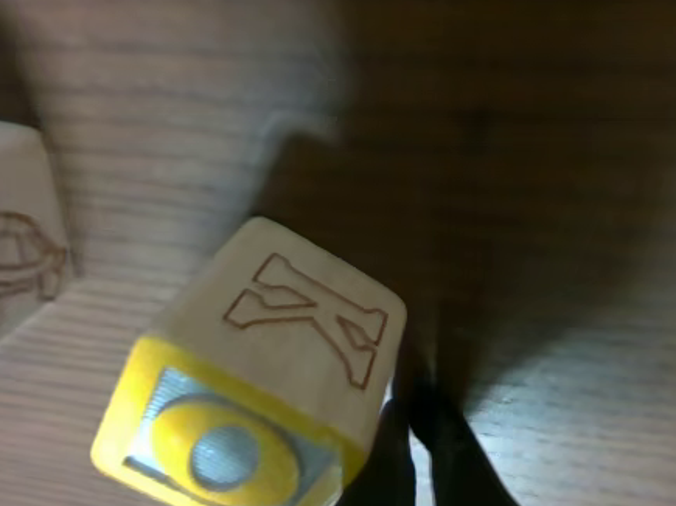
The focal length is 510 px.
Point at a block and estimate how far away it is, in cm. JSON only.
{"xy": [235, 436], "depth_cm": 6.5}
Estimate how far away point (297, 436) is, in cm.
6.4
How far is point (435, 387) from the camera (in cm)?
9.2
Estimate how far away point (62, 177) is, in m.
0.082
